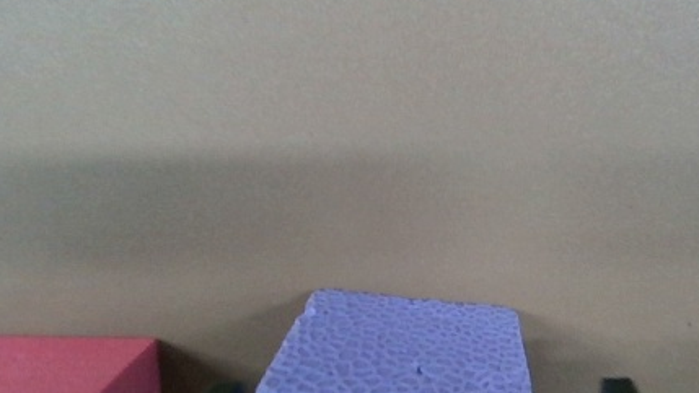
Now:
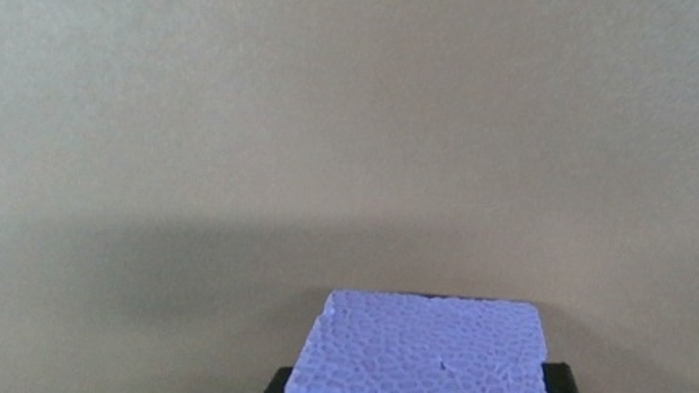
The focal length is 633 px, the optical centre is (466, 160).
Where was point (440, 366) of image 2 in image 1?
moved
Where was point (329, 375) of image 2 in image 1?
moved
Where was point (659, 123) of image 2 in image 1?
out of view
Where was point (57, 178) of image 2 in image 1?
out of view
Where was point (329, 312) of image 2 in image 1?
moved
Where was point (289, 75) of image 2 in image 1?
out of view
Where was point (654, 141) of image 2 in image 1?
out of view
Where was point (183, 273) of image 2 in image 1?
out of view
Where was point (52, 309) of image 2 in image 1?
out of view
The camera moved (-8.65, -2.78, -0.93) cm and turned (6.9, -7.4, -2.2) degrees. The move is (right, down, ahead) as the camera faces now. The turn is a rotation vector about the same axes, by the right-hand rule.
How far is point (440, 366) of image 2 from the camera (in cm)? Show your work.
Same point in image 1: it moved, so can't triangulate
Depth by eye ≈ 14.6 cm
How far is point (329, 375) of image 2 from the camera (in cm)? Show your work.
Same point in image 1: it moved, so can't triangulate
Depth by eye ≈ 13.8 cm
